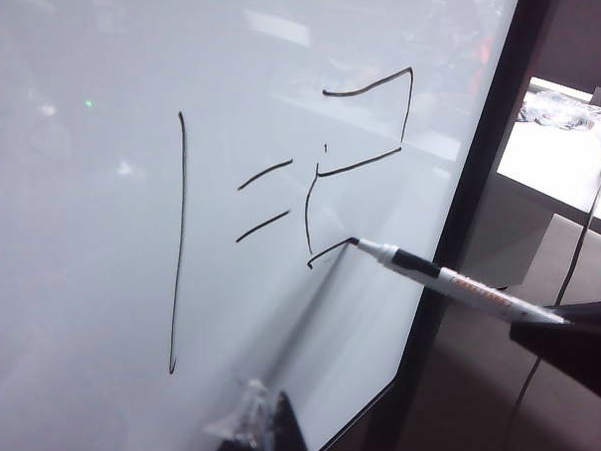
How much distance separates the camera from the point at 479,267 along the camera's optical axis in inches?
63.78

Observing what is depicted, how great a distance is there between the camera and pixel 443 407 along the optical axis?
1.29 m

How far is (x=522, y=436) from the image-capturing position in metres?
1.23

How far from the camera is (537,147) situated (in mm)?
960

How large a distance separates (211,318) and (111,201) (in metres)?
0.09

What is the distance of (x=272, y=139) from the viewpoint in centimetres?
19.5

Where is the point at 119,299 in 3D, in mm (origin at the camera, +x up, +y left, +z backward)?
(-28, 69, -175)

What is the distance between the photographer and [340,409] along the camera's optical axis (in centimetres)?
43.0

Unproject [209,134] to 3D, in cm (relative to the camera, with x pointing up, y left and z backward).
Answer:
(3.4, 3.4, -17.0)

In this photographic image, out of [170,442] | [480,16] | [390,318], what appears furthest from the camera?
[390,318]

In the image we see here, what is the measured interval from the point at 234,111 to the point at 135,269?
0.234 ft

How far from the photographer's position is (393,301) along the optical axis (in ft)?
1.32

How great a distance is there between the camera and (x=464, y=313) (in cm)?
162.6

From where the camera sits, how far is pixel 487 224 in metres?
1.50

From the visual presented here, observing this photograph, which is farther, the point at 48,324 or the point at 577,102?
the point at 577,102

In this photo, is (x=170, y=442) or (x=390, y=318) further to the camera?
(x=390, y=318)

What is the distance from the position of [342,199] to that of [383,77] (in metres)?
0.07

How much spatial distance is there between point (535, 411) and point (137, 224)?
1459 mm

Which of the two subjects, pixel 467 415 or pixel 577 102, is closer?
pixel 577 102

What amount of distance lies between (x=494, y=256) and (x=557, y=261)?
55.6 cm

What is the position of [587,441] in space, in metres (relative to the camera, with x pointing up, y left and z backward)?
(-0.601, -0.798, -1.227)

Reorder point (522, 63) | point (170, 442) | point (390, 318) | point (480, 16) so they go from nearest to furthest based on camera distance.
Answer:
point (170, 442) → point (480, 16) → point (522, 63) → point (390, 318)

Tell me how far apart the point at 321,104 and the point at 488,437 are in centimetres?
129.2
